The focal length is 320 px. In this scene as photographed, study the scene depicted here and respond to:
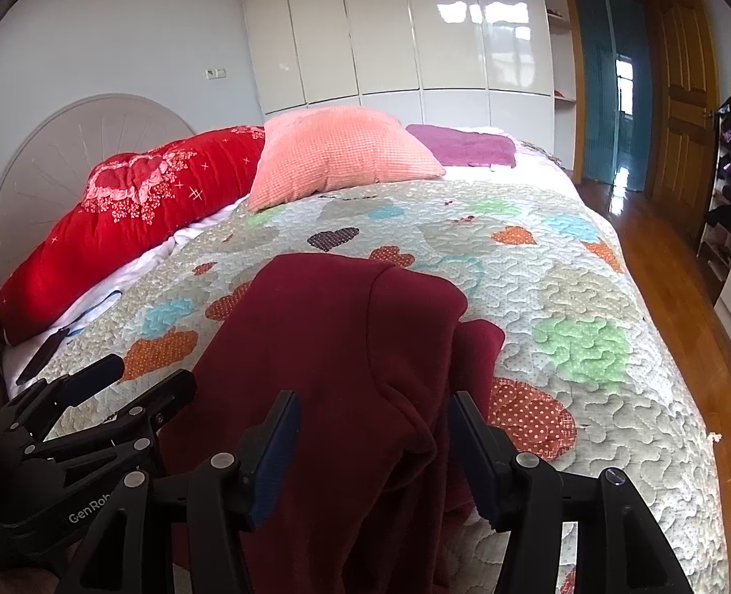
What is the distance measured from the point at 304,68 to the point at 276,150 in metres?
1.835

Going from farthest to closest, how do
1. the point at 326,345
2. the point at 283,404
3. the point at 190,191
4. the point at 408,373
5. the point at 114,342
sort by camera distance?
the point at 190,191 > the point at 114,342 > the point at 326,345 > the point at 408,373 > the point at 283,404

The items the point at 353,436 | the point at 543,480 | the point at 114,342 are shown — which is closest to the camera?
the point at 543,480

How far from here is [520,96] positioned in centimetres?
151.8

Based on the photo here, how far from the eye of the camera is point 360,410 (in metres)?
0.147

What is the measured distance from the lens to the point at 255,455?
0.246 feet

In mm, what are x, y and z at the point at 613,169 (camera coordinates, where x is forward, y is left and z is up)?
(2112, -2311, 1251)

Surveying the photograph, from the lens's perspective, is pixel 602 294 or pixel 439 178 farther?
pixel 439 178

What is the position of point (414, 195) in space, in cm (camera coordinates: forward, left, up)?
(56.7, -9.2, 19.1)

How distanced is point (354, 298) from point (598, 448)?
19.8 cm

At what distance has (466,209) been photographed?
18.75 inches

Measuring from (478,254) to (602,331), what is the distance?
17.7cm

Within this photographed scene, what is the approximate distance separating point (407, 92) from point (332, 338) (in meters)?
2.074

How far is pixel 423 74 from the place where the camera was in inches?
63.98

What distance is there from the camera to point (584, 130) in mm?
1876

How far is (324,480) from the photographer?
0.400ft

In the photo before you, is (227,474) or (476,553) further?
(476,553)

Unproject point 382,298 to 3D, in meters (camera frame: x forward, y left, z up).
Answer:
(0.213, -0.012, -0.001)

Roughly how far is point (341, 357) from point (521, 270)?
0.808ft

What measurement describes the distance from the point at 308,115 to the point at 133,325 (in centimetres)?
60.4

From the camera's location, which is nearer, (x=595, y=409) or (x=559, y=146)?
(x=595, y=409)

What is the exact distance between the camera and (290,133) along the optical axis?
62.1 cm

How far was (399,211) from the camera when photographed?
50.4 cm
